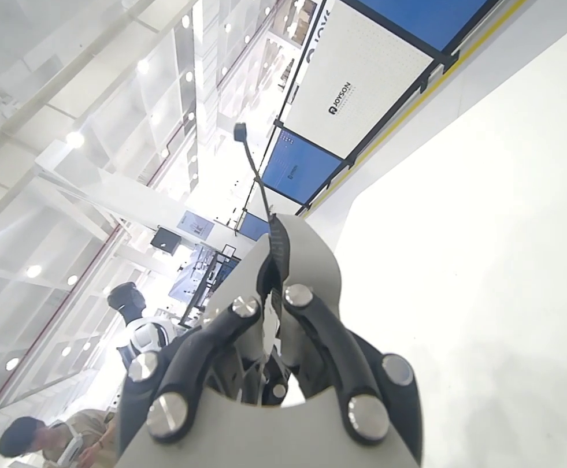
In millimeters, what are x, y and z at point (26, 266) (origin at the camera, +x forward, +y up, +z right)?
(4066, -523, -4154)

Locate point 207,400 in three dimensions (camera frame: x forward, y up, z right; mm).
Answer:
(63, -41, -18)

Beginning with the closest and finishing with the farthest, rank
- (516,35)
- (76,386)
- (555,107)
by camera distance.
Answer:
(555,107), (516,35), (76,386)

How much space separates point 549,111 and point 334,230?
238.3cm

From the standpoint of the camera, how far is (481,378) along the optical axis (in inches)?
9.08

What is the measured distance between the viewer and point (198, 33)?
474.8 centimetres

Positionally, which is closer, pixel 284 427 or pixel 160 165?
pixel 284 427

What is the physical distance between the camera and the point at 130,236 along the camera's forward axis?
5409 mm

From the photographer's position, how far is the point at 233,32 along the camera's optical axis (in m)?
5.66

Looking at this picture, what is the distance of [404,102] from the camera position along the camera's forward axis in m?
2.37

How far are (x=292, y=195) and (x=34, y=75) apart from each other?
12.160 feet

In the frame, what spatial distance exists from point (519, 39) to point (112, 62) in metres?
4.56

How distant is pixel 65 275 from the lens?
491.6 cm

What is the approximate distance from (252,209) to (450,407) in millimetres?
4308

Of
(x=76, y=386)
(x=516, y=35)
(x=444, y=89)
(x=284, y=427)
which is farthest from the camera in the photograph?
(x=76, y=386)

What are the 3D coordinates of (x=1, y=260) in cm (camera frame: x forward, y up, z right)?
(364.8, -39.4, -410.6)

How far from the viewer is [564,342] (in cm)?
19.2

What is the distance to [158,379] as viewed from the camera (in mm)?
69

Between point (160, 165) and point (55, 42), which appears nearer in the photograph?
point (55, 42)

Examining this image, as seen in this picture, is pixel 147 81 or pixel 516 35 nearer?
pixel 516 35

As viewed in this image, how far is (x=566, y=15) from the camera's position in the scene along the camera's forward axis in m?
1.20

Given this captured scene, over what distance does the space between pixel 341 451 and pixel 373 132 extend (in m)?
3.01

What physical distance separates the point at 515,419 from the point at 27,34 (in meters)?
4.92
